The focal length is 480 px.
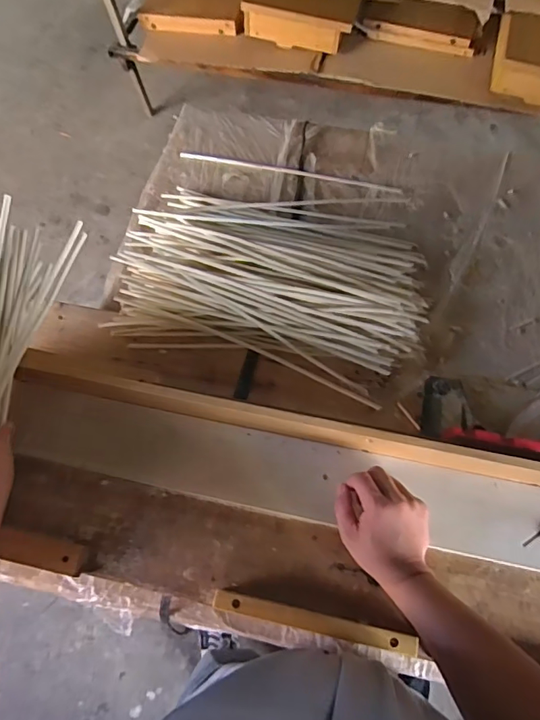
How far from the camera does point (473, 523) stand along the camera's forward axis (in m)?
0.567

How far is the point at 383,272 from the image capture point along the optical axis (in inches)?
32.25

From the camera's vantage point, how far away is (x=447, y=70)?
1770mm

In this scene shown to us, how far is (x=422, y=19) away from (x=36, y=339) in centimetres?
174.7

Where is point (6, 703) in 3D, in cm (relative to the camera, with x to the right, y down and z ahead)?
(-66.2, 86.4, 116.0)

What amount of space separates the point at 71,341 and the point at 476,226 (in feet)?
2.539

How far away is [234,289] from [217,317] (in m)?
0.054

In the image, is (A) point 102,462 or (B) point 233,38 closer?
(A) point 102,462

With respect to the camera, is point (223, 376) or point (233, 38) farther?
point (233, 38)

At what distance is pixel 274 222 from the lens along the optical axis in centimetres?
90.0

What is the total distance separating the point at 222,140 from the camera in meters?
1.056

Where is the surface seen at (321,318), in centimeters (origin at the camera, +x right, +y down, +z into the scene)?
(8.2, -6.4, 75.9)

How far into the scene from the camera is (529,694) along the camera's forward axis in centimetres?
37.5

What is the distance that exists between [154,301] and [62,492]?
351mm

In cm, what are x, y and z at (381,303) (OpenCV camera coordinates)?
(17.8, -8.8, 76.2)

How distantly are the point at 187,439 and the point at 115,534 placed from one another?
0.144m

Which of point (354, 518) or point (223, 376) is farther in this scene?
point (223, 376)

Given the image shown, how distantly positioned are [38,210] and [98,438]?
5.640 ft

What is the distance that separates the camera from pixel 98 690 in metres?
1.205

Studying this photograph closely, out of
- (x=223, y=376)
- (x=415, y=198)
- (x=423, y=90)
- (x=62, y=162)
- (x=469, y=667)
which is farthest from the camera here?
(x=62, y=162)

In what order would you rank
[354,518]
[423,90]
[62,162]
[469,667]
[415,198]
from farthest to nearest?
[62,162]
[423,90]
[415,198]
[354,518]
[469,667]

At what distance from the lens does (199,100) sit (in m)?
2.284

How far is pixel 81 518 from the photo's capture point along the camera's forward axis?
1.917 ft
